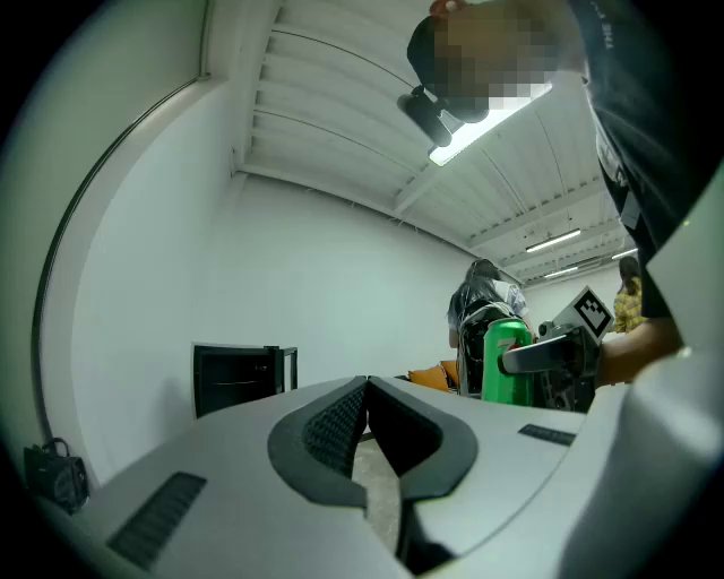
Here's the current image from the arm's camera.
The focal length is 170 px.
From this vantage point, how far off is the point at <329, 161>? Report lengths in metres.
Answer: Roughly 1.63 metres
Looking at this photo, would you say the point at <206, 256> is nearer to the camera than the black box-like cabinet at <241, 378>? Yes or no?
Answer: No
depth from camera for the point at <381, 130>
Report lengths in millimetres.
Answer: Roughly 1297 millimetres
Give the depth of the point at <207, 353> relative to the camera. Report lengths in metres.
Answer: Roughly 0.54 metres
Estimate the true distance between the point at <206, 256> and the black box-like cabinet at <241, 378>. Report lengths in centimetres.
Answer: Roughly 117 centimetres
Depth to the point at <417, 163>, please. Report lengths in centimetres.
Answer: Roughly 165 centimetres
